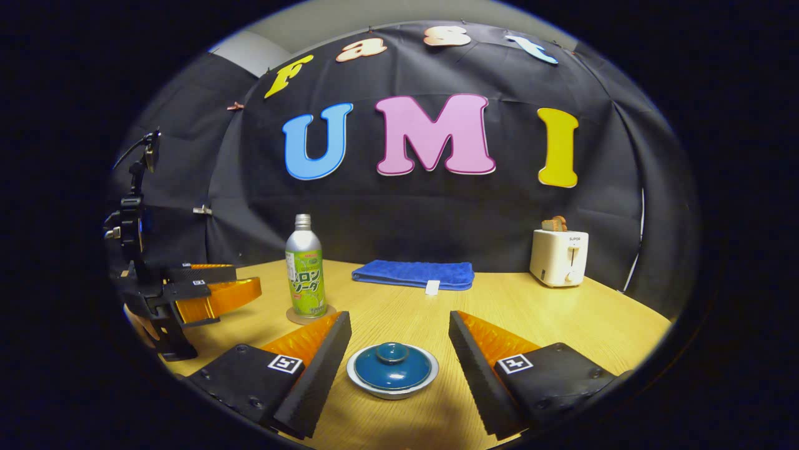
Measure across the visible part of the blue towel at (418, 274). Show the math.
Physical size ≈ 37.4 cm
Opposite edges: (352, 273), (474, 276)
Size in the image = √((474 - 352)² + (276 - 273)²) = 122 px
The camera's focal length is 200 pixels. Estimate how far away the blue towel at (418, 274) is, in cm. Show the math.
Distance = focal length × physical size / size in the image = 200 × 37.4 / 122 = 61.3 cm
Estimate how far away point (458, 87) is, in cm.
50.7
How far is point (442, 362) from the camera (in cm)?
20.3
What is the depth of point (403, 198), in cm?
67.2
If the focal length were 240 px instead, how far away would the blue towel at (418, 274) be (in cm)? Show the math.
Distance = focal length × physical size / size in the image = 240 × 37.4 / 122 = 73.6 cm
